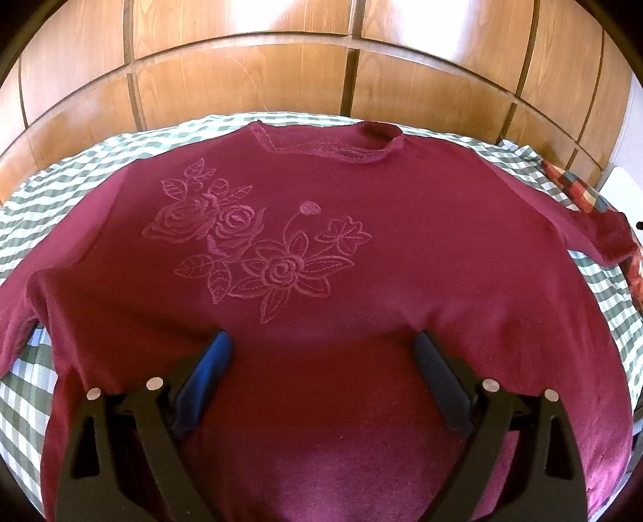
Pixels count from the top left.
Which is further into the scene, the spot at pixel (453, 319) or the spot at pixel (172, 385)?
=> the spot at pixel (453, 319)
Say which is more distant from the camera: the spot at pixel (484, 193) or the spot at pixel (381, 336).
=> the spot at pixel (484, 193)
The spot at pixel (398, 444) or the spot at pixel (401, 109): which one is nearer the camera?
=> the spot at pixel (398, 444)
